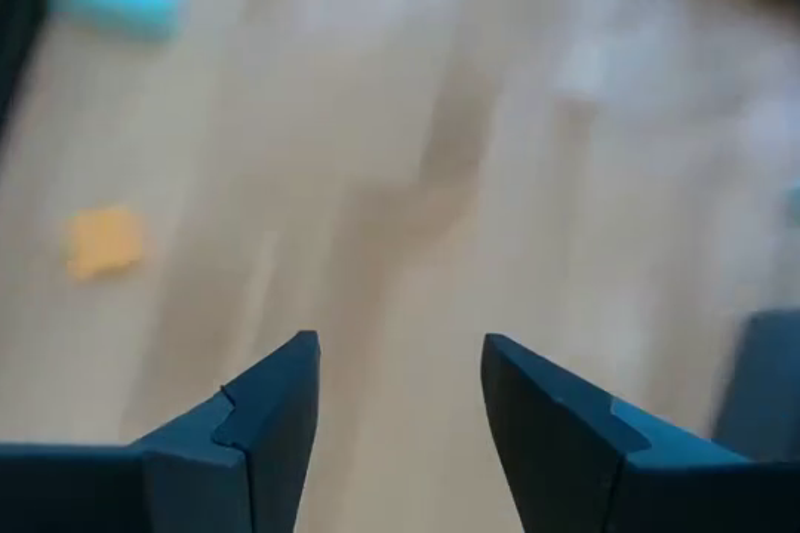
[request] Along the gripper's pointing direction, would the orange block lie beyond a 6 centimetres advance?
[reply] yes
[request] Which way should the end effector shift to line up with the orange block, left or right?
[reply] left
